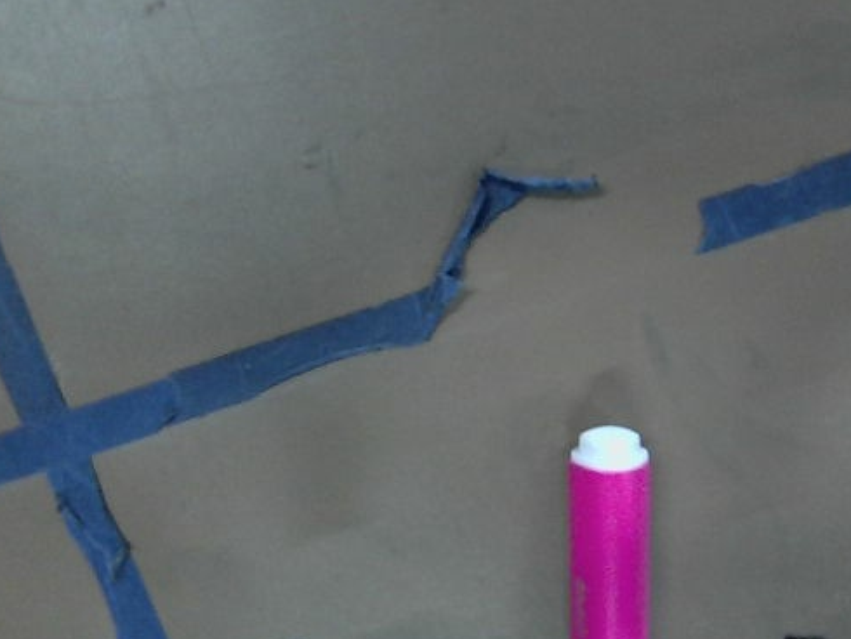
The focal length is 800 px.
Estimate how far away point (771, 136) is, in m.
0.156
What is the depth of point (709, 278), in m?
0.160
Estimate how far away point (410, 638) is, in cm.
17.0
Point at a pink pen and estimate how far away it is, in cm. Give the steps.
Pixel: (610, 471)
Endpoints: (572, 607), (648, 607)
Size in the image = 648 − 572 = 76 px
True size ≈ 1.6 cm
Depth = focal length × true size / size in the image = 800 × 1.6 / 76 = 16.8 cm
